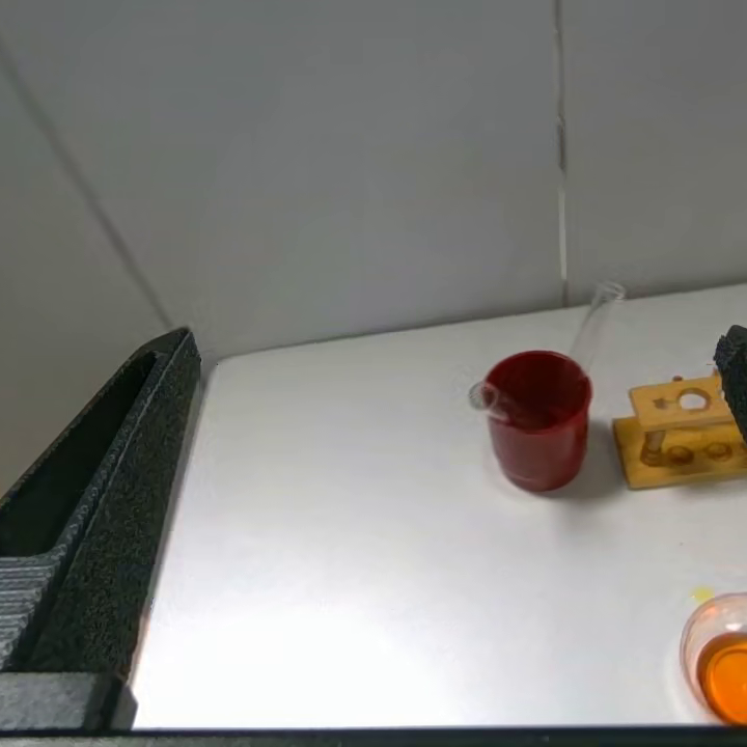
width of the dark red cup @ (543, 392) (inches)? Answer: 2.9 in or so.
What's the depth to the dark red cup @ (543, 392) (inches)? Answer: It's roughly 21.8 in from the lens.
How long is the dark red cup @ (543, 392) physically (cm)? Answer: Estimated 11.1 cm.
